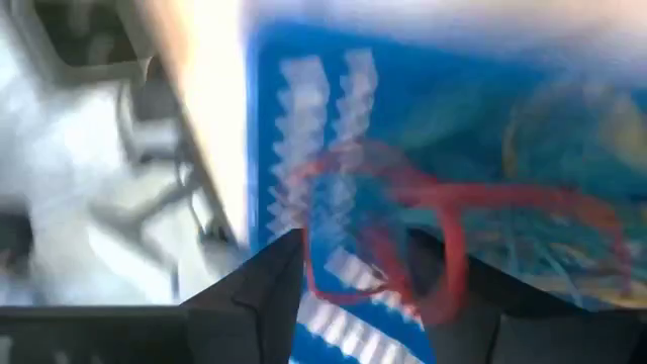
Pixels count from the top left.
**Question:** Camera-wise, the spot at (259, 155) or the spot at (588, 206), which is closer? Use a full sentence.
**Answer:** Weighing the spot at (259, 155) against the spot at (588, 206) for camera distance, the nearer is the spot at (588, 206).

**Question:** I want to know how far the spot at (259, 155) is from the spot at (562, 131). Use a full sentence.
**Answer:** The straight-line distance between the spot at (259, 155) and the spot at (562, 131) is 12.0 centimetres.

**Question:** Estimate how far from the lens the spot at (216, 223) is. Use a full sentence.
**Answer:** The estimated depth of the spot at (216, 223) from the camera is 21.6 centimetres.

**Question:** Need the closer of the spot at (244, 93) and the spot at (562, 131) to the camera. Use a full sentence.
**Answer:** Comparing the spot at (244, 93) and the spot at (562, 131), the smaller distance from the camera belongs to the spot at (562, 131).

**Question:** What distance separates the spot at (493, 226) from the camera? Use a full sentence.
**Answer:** The spot at (493, 226) sits 10.8 centimetres from the camera.

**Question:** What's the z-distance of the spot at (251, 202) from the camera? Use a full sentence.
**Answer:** The picture puts the spot at (251, 202) at a depth of 17.9 centimetres.

